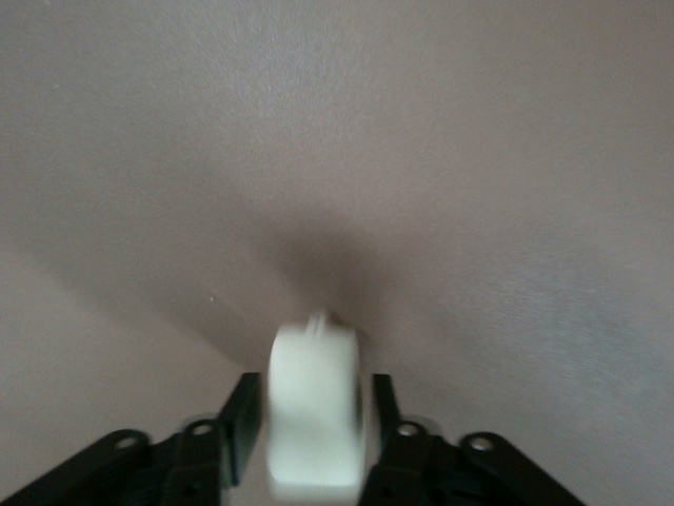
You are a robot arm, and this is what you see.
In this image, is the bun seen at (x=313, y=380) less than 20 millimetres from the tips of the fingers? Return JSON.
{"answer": false}

